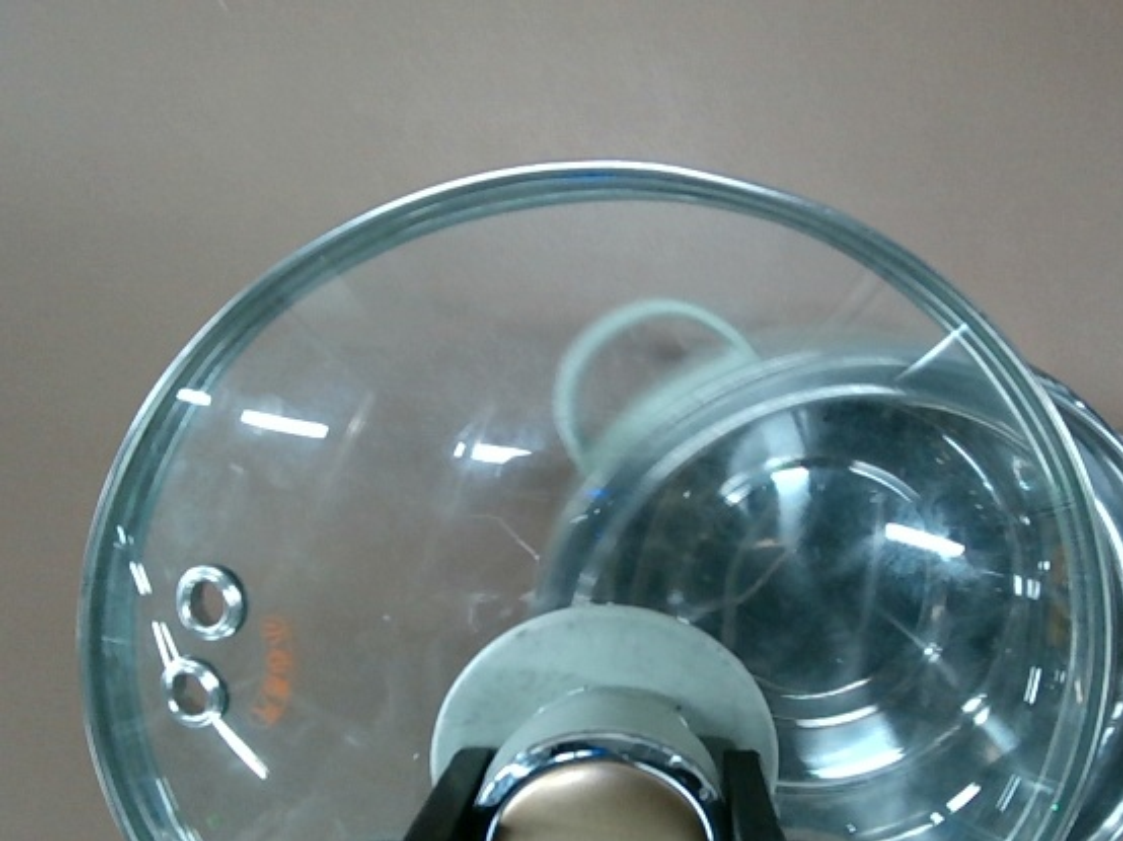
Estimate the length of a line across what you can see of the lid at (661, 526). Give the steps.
Physical span ≈ 23.1 cm
Opposite edges: (96, 523), (1096, 529)
Span in pixels = √((1096 - 96)² + (529 - 523)²) = 1000 px
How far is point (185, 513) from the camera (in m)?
0.196
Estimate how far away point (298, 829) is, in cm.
20.7
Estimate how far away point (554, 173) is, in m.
0.169
